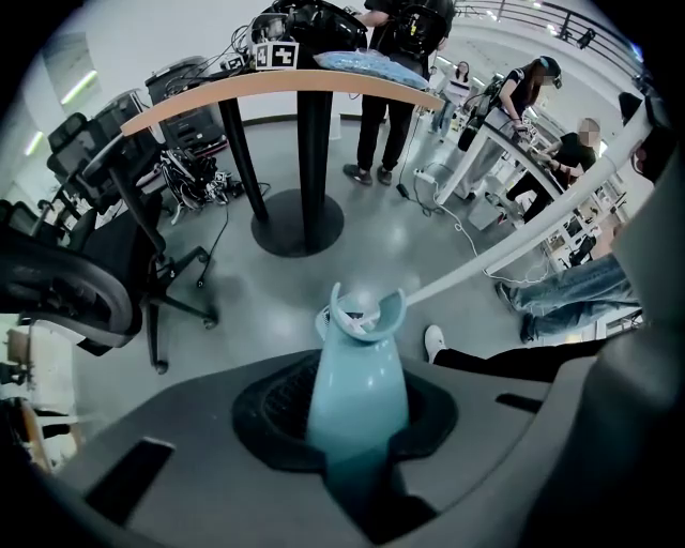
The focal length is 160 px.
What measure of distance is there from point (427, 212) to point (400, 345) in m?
1.07

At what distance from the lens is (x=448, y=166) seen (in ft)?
5.71

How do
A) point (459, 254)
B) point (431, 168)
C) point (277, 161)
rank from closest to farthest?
1. point (459, 254)
2. point (277, 161)
3. point (431, 168)

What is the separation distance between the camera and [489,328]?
2.772ft

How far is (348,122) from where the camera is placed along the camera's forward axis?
1.93m

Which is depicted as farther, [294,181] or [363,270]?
[294,181]

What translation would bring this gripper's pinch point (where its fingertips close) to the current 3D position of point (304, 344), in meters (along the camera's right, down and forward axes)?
(-0.183, 0.276, 0.592)

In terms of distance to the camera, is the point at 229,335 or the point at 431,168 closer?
the point at 229,335

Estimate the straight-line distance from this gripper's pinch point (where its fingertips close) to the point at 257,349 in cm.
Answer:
74.5

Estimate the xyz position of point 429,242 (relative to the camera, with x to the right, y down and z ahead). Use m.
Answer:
(0.626, -0.219, 1.068)

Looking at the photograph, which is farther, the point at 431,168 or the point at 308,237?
the point at 431,168

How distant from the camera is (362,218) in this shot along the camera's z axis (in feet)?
3.51

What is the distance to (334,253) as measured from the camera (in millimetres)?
927

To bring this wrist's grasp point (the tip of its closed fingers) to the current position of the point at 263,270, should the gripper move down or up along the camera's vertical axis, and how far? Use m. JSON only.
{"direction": "up", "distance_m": 0.068}

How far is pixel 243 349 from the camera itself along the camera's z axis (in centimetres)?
64.8

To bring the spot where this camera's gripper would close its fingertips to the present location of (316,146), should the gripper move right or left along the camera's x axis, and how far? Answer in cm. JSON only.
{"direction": "left", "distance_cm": 8.5}

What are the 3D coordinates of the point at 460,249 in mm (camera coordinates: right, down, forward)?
(920, -180, 1090)

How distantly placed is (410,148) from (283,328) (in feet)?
8.35

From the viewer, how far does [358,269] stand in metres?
0.90

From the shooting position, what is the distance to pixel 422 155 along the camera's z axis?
1747mm

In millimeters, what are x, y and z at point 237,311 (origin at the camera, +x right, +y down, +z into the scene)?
(-526, 196, 715)

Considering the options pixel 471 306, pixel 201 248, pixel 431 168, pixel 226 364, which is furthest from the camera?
pixel 431 168

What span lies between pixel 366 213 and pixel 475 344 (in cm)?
112.9

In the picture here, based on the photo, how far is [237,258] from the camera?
83.2cm

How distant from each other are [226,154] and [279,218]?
4.146 feet

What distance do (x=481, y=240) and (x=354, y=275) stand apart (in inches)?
49.99

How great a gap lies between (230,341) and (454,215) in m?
1.88
